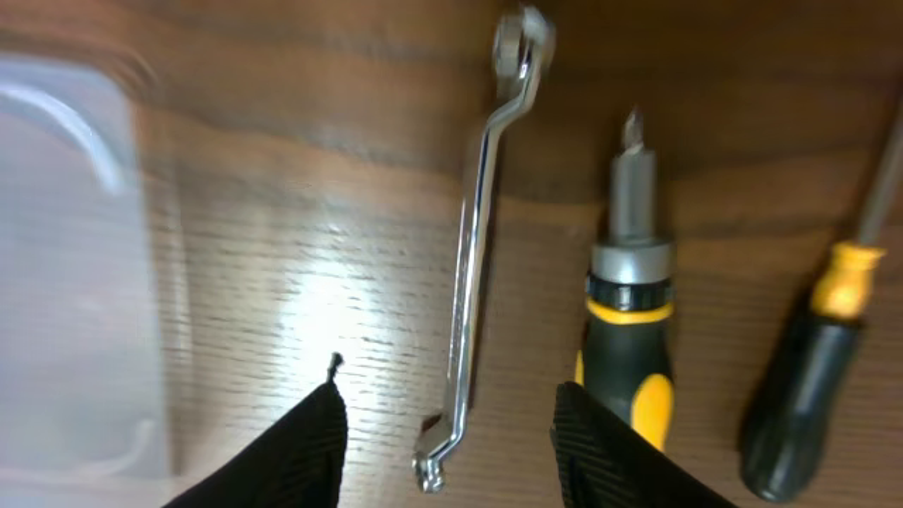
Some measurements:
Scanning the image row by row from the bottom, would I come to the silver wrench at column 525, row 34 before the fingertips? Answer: No.
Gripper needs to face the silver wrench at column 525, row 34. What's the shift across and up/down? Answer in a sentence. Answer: To line the gripper up with the silver wrench at column 525, row 34, it should move 22 millimeters right and 74 millimeters up.
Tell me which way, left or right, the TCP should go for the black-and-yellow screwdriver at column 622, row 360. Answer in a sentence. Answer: In the photo, the black-and-yellow screwdriver at column 622, row 360 is found to the right of the gripper.
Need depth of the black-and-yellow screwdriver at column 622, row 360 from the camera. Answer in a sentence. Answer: The camera sees the black-and-yellow screwdriver at column 622, row 360 at a depth of 136 millimeters.
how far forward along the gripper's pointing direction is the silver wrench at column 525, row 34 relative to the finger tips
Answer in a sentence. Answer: Projected onto the approach axis, the distance from the fingertips to the silver wrench at column 525, row 34 comes to 70 millimeters.
